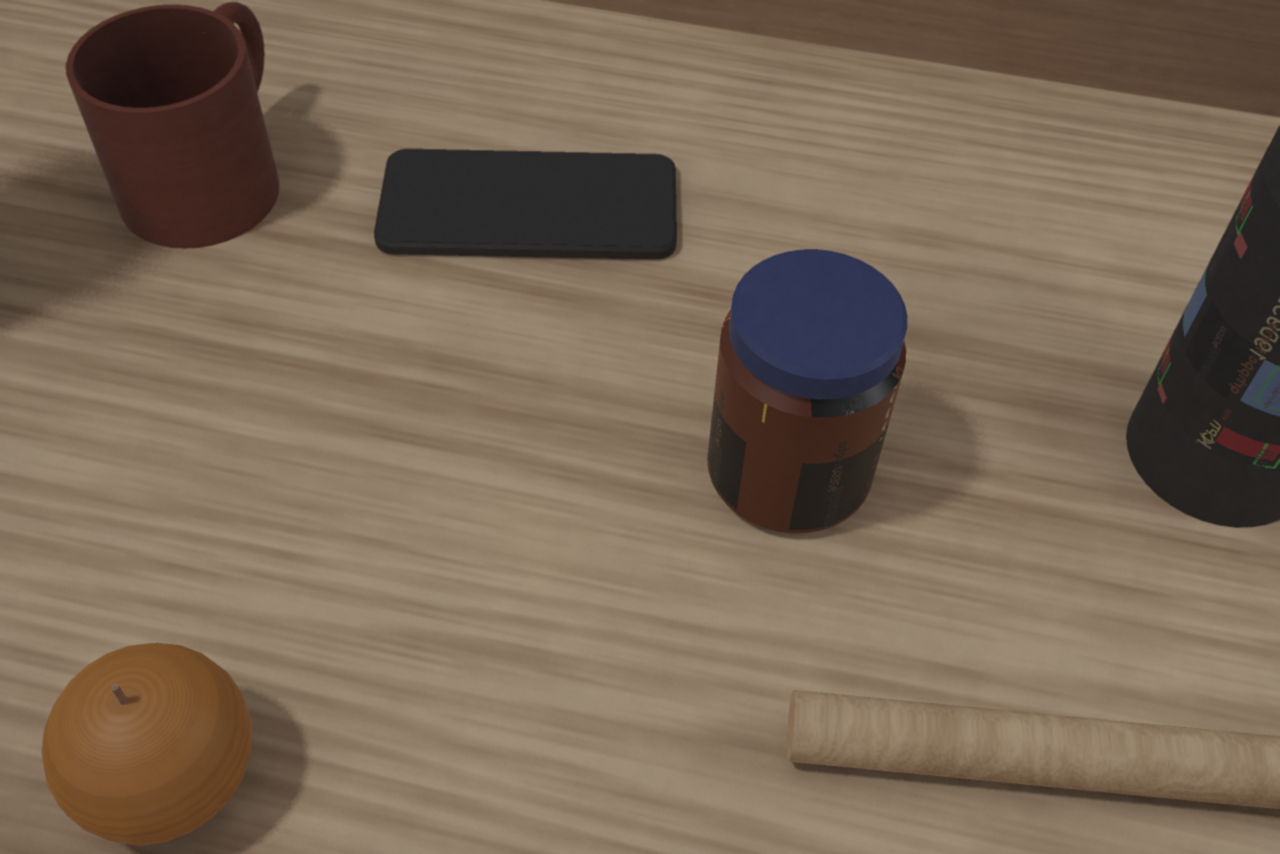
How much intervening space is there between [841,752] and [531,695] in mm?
115

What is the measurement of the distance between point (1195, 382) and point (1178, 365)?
12 millimetres

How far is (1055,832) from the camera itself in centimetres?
46.5

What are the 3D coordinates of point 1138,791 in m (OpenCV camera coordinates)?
(0.173, 0.126, 0.461)

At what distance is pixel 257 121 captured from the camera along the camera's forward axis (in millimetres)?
614

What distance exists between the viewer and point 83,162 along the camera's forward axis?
0.67m

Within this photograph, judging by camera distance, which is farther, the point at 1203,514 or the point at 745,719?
the point at 1203,514

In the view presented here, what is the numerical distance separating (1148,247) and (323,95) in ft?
1.40

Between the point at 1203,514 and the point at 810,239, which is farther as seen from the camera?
the point at 810,239

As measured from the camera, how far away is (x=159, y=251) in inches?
24.72

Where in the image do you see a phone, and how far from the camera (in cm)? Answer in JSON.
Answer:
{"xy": [527, 204], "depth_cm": 64.2}

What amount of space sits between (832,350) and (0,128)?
46.5 centimetres

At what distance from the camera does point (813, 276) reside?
0.49m

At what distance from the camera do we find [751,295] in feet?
1.58

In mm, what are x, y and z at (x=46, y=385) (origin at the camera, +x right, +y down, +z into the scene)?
(-258, -18, 577)

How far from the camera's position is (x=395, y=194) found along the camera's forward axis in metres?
0.64

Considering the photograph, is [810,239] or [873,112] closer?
[810,239]

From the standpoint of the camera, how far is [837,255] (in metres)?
0.49

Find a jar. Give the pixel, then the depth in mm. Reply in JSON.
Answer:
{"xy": [805, 389], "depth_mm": 465}
